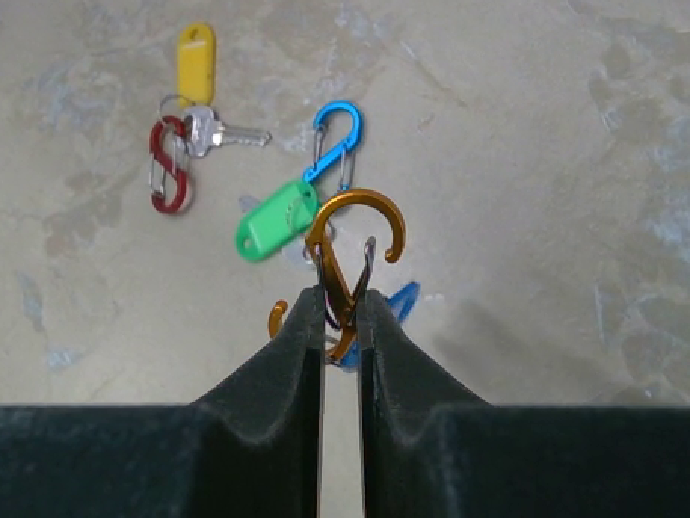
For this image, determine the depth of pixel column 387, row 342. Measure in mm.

~107 millimeters.

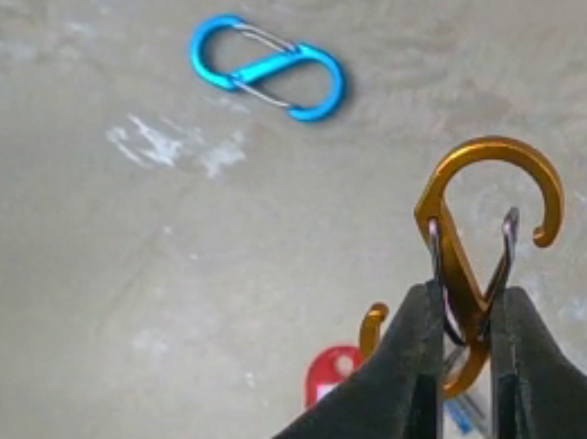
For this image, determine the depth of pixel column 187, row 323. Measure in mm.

~288 millimeters.

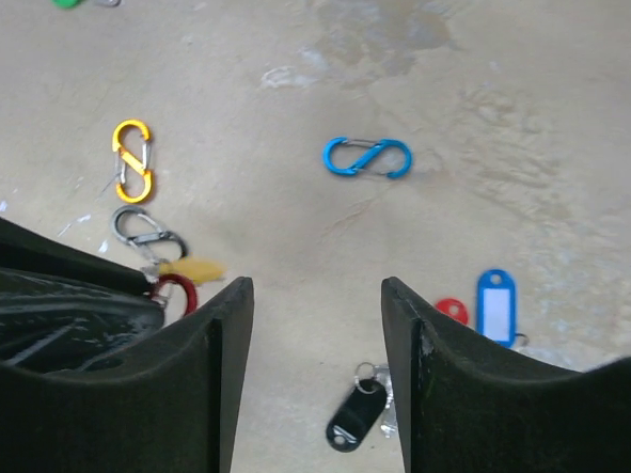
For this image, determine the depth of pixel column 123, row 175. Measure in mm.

~261 millimeters.

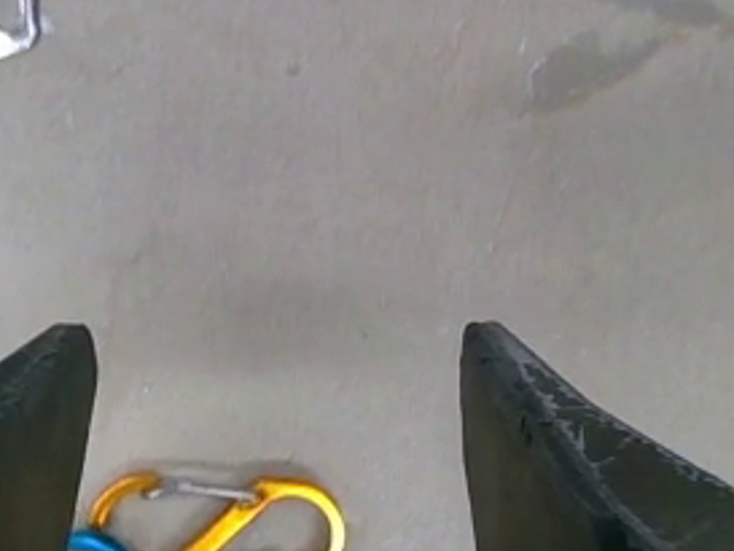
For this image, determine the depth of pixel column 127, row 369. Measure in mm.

~213 millimeters.

